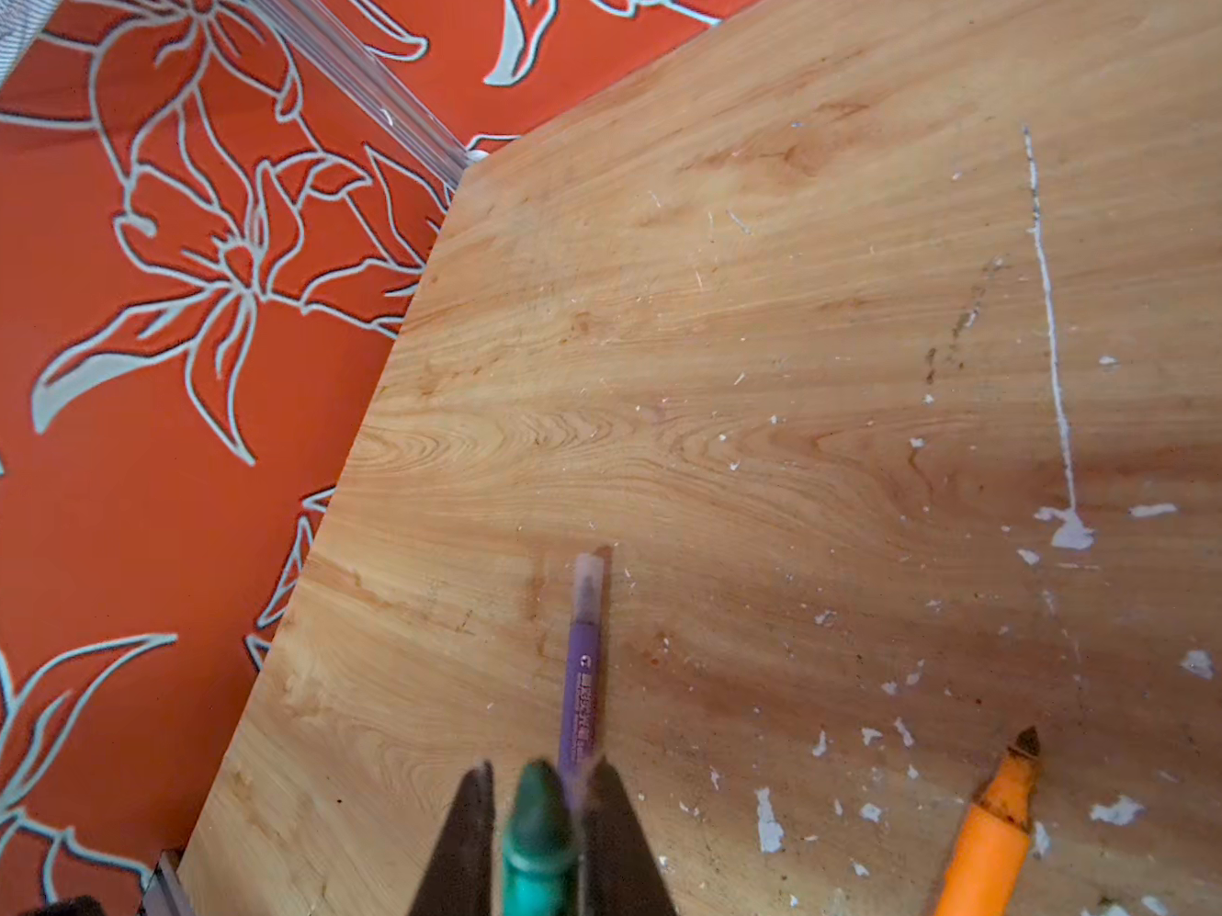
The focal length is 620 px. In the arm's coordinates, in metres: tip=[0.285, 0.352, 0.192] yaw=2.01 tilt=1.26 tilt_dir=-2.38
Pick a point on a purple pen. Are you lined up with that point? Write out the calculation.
Purple pen: pixel (581, 675)
Where the gripper would land, going straight down: (927, 872)
Offset right in the picture ≈ -0.123 m
Offset up in the picture ≈ 0.083 m
Picture right, in the arm's axes = (cos(yaw), sin(yaw)) = (cos(2.01), sin(2.01)) = (-0.425, 0.905)
Picture up, in the arm's axes = (-sin(yaw), cos(yaw)) = (-0.905, -0.425)
Move = offset right · picture right + offset up · picture up = -0.123 · (-0.425, 0.905) + 0.083 · (-0.905, -0.425) = (-0.023, -0.147) m
Goal = tip + move = (0.285, 0.352) + (-0.023, -0.147) = (0.262, 0.205) m
Distance to move = √((-0.023)² + (-0.147)²) = 0.149 m
Lined up (within 0.02 m)? 0.149 ≥ 0.02, so no
